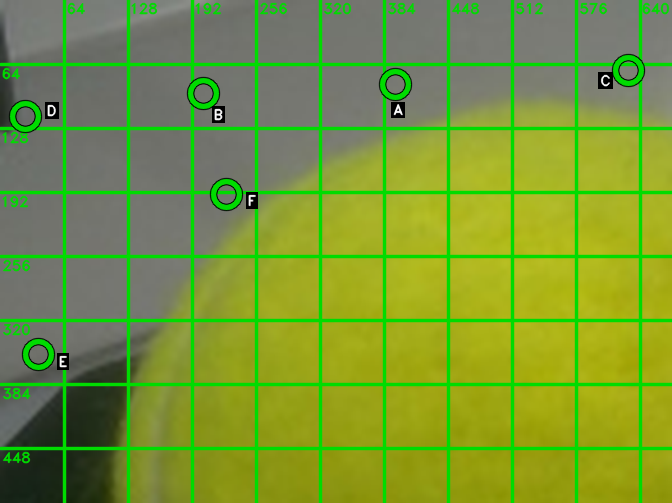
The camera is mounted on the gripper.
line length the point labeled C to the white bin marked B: 13.1 cm
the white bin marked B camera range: 24.1 cm
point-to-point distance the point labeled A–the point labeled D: 9.2 cm
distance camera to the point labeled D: 22.5 cm
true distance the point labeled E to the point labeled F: 6.6 cm
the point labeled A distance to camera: 26.3 cm
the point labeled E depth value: 26.8 cm
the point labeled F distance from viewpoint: 26.1 cm
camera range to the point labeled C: 29.5 cm
